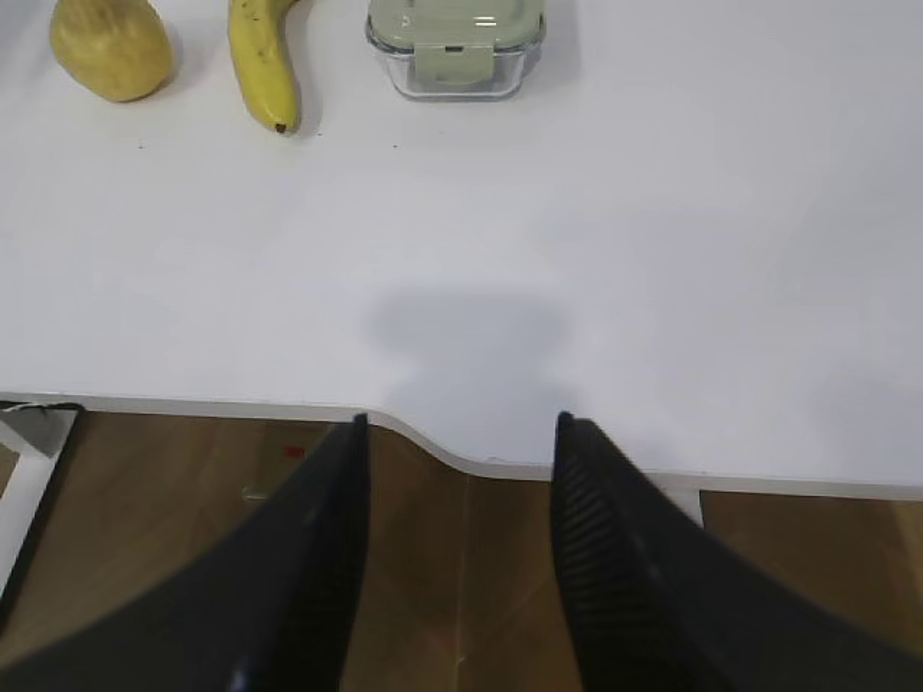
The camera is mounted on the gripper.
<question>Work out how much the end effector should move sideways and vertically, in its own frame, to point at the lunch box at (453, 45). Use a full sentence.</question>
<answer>To line the gripper up with the lunch box at (453, 45) in its own frame, it should move 0.4cm to the right and 4.8cm up.</answer>
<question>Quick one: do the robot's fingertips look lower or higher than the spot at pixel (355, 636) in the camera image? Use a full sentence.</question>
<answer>In the camera image, the robot's fingertips appear higher than the spot at pixel (355, 636).</answer>
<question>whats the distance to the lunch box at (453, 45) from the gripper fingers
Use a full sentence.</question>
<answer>The gap from the gripper tips to the lunch box is around 33.7cm.</answer>
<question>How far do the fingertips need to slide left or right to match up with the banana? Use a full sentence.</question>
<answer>The left/right gap between the gripper fingers and the banana measures 11.0cm to the left.</answer>
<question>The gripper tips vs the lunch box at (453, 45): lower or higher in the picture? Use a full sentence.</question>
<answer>The gripper tips are lower in the picture.</answer>
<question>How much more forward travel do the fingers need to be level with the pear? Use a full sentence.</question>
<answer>Depth-wise, along the approach, the pear lies in front of the fingers by 36.2cm.</answer>
